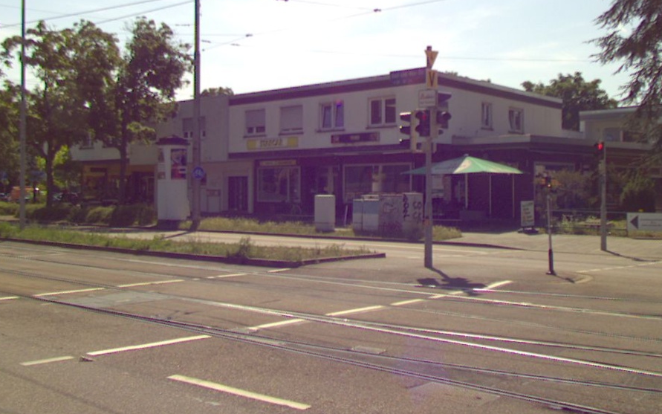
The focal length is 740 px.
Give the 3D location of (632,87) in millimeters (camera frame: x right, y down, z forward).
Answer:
(13997, -5412, 34075)

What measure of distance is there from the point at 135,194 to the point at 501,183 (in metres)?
28.6

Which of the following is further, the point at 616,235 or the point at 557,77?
the point at 557,77

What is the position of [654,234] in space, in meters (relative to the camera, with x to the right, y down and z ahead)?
(10.91, 0.90, 25.02)

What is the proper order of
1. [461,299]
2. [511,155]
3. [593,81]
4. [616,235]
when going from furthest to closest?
[593,81]
[511,155]
[616,235]
[461,299]

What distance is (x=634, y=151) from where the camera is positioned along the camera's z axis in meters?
37.2

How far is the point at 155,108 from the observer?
137ft

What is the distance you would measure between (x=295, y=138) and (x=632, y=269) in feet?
80.6

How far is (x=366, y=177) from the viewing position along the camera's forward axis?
3842 cm

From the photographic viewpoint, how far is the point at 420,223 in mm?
27324

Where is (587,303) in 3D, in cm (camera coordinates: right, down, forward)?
(361, 132, 1048)

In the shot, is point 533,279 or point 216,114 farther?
point 216,114

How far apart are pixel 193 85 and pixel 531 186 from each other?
53.8ft

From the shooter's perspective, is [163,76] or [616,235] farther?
[163,76]

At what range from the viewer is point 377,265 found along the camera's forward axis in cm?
1582

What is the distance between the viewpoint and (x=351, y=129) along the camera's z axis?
36.6m

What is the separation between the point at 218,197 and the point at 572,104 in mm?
30522

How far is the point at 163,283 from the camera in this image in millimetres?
12962

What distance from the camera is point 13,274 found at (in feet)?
47.2

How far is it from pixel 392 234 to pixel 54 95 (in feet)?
94.3

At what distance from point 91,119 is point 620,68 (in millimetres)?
25757

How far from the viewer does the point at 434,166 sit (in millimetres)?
31338

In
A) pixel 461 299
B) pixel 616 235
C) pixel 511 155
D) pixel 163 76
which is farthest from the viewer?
pixel 163 76
